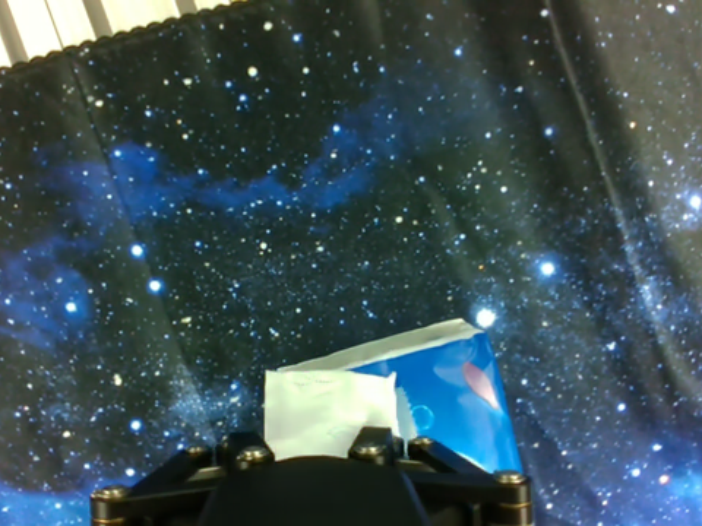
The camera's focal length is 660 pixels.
**Question:** Find the depth of the point at column 53, row 465. (in meters) Roughly is fine.
**Answer:** 0.30m

**Question:** camera to the point at column 38, row 382 distance pls
(in meters) Roughly is fine.
**Answer:** 0.30m

**Question:** i need the depth for the point at column 547, row 385
(in meters) Roughly is fine.
**Answer:** 0.33m

